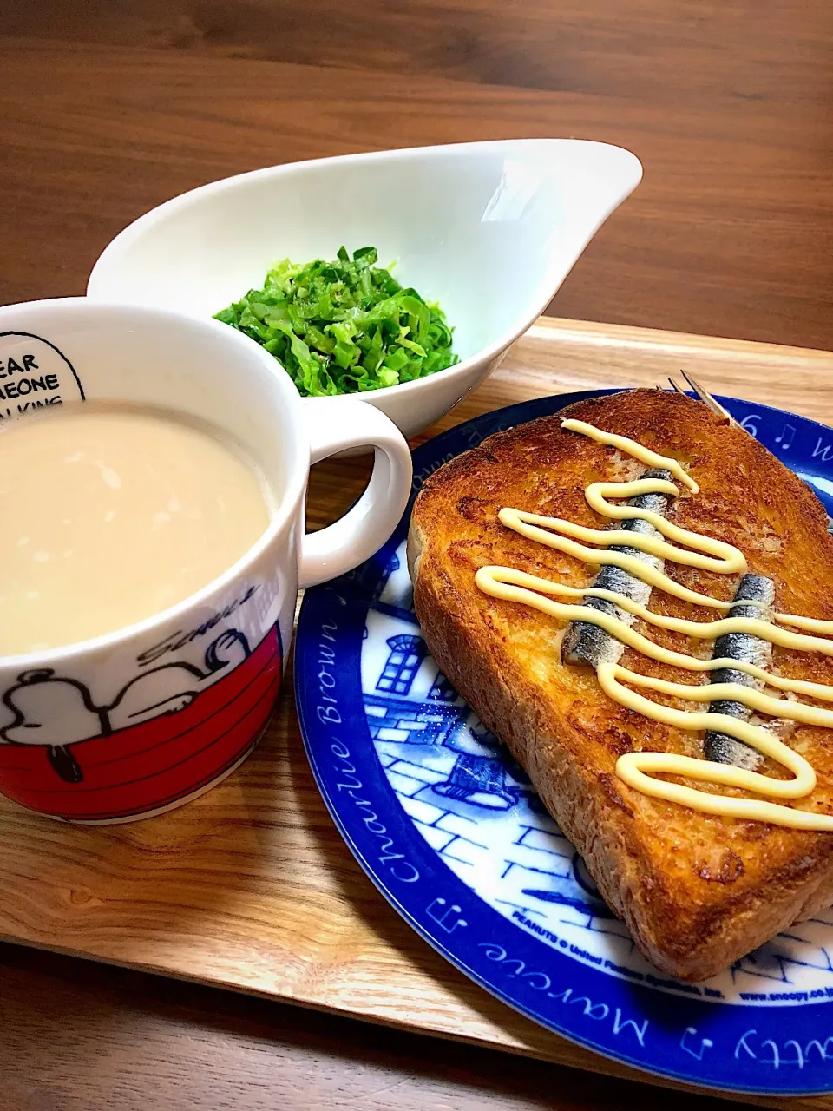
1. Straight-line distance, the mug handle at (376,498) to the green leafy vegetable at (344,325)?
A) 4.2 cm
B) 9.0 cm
B) 9.0 cm
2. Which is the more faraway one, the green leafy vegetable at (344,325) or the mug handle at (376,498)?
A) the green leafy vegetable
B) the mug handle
A) the green leafy vegetable
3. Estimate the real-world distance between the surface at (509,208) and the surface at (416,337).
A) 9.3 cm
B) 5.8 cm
B) 5.8 cm
